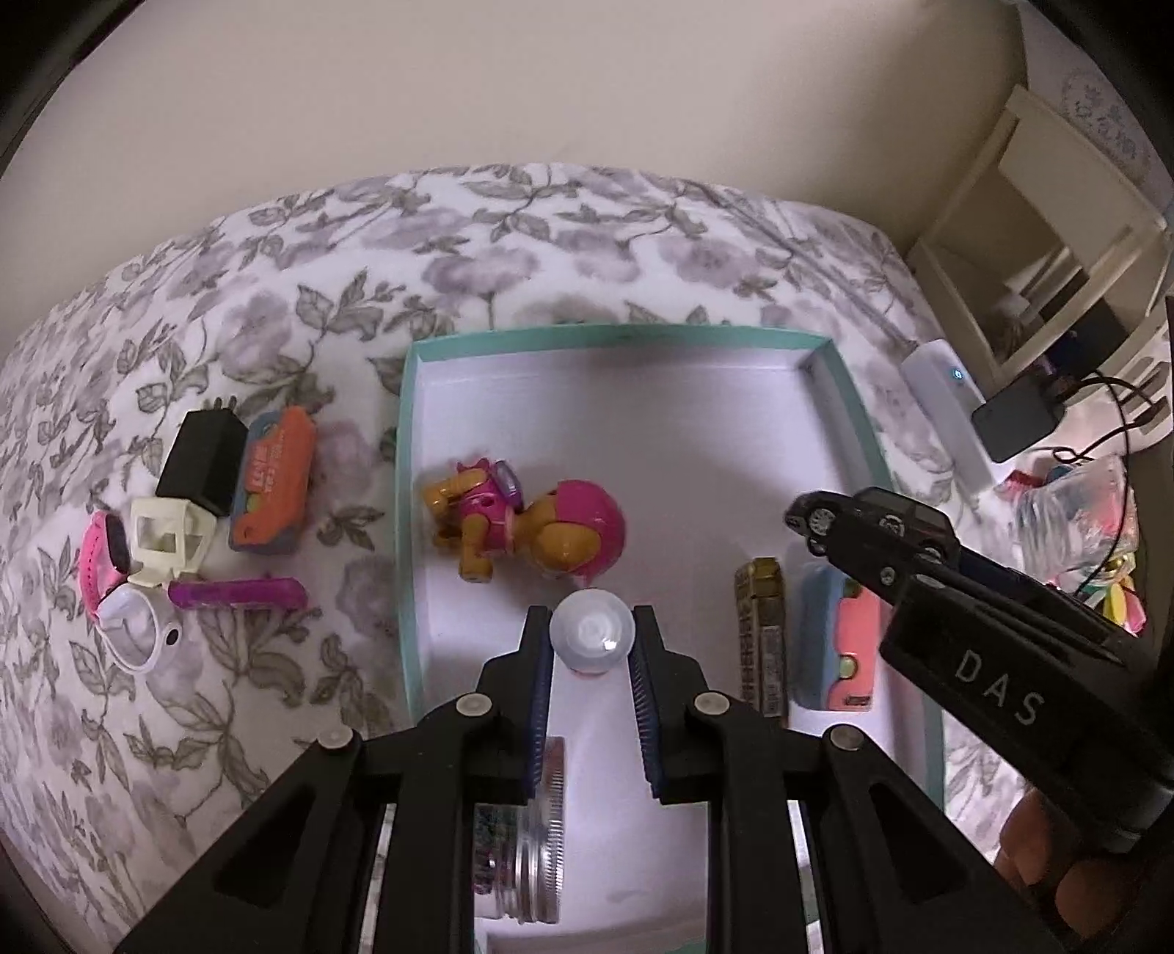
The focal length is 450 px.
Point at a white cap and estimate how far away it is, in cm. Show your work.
Location: (593, 632)
Endpoints: (552, 642), (633, 621)
Apparent size = √((633 − 552)² + (642 − 621)²) = 84 px
Real size ≈ 1.9 cm
Distance = focal length × real size / apparent size = 450 × 1.9 / 84 = 10.2 cm
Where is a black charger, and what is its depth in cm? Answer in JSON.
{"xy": [202, 459], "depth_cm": 16.3}
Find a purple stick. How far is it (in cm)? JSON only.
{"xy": [235, 591], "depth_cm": 15.6}
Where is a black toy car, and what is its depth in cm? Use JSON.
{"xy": [874, 525], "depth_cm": 12.4}
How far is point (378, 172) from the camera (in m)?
0.29
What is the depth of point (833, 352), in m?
0.22
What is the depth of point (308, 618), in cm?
17.2
